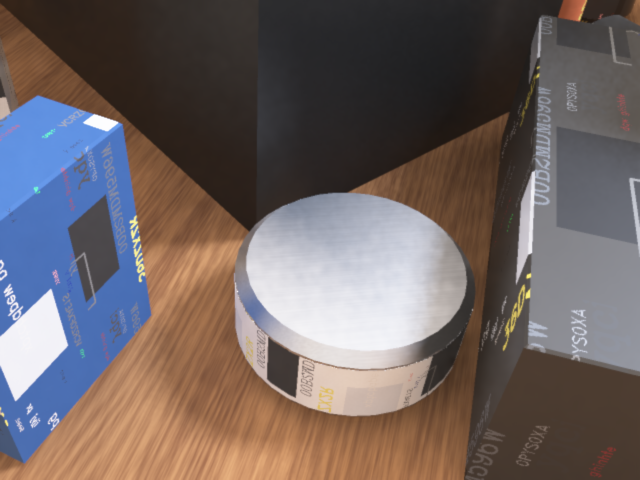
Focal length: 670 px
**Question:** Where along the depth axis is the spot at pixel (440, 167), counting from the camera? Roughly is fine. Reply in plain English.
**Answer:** The scene depth at the spot at pixel (440, 167) is 338 millimetres.

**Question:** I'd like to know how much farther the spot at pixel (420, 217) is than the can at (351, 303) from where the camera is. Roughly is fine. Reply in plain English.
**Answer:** The spot at pixel (420, 217) is more remote from the camera than the can at (351, 303) by 35 millimetres.

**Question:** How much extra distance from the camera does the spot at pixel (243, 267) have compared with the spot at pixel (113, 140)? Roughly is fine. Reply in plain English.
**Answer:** Relative to the spot at pixel (113, 140), the spot at pixel (243, 267) is further back by 35 millimetres.

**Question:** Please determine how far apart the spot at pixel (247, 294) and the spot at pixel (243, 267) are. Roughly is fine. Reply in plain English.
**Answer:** In the real scene, the spot at pixel (247, 294) and the spot at pixel (243, 267) are separated by 12 millimetres, point to point.

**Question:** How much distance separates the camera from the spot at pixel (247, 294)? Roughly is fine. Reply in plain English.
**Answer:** The spot at pixel (247, 294) has a depth from the camera of 221 millimetres.

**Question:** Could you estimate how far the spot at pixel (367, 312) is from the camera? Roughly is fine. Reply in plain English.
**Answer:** Relative to the camera, the spot at pixel (367, 312) sits at a depth of 217 millimetres.

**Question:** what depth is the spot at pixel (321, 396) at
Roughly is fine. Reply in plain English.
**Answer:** The camera sees the spot at pixel (321, 396) at a depth of 218 millimetres.

